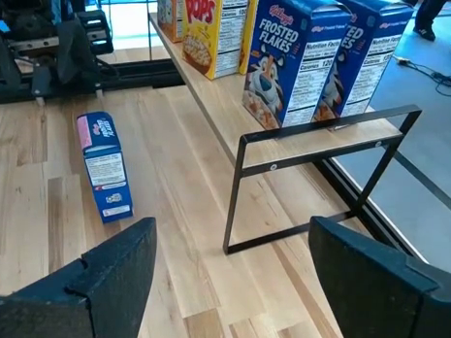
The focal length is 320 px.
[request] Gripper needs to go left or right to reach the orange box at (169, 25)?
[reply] Should be left.
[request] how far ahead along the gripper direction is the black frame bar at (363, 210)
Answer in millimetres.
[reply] 299 millimetres along the approach axis.
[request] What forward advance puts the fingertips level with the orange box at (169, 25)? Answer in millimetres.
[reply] That'd be 416 millimetres.
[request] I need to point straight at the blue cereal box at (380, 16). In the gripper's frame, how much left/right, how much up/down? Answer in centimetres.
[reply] Move 13.0 centimetres right and 8.8 centimetres up.
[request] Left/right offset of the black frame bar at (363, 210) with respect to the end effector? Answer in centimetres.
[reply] Should be 20.6 centimetres right.
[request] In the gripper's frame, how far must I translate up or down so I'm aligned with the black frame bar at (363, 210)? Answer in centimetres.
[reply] Move the gripper 14.4 centimetres down.
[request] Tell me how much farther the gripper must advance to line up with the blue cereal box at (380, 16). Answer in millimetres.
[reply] It's 188 millimetres.
